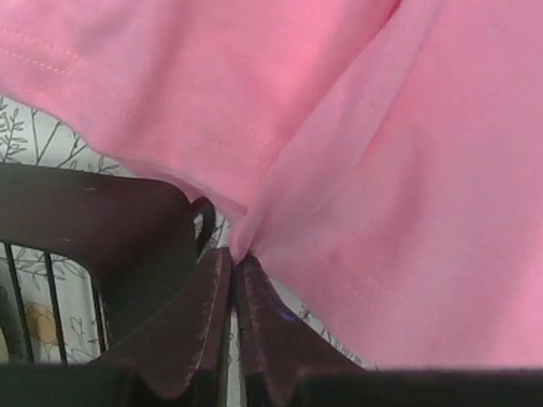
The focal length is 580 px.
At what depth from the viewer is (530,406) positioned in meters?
0.033

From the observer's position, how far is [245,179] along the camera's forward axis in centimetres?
17.1

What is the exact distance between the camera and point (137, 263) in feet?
0.493

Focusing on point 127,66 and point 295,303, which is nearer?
point 127,66

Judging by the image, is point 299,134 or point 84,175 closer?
point 299,134

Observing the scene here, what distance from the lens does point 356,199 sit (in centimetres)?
16.7

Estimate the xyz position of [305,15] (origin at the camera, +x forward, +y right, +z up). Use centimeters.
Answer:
(15.8, 0.9, 5.1)

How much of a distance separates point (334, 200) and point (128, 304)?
6.5 centimetres

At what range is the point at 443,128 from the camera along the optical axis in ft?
0.519

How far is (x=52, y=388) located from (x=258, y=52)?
0.142 metres

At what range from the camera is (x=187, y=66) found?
16.7cm

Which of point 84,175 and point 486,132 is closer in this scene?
point 486,132

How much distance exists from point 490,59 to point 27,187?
137mm

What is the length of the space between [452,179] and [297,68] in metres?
0.053

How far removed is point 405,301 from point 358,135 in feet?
0.173

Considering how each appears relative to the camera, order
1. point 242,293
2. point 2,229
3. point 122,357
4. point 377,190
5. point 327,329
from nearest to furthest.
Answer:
point 122,357 → point 242,293 → point 2,229 → point 377,190 → point 327,329

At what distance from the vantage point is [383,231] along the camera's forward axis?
0.557 feet

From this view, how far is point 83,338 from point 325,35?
0.482ft

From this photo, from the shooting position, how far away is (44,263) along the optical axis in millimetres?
215

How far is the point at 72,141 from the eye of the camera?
197mm

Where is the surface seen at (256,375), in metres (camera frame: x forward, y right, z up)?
(0.073, -0.002, -0.022)

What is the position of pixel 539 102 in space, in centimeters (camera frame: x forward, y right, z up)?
(15.2, 6.9, 2.6)

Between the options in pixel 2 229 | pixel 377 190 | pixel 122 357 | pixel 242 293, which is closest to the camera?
pixel 122 357
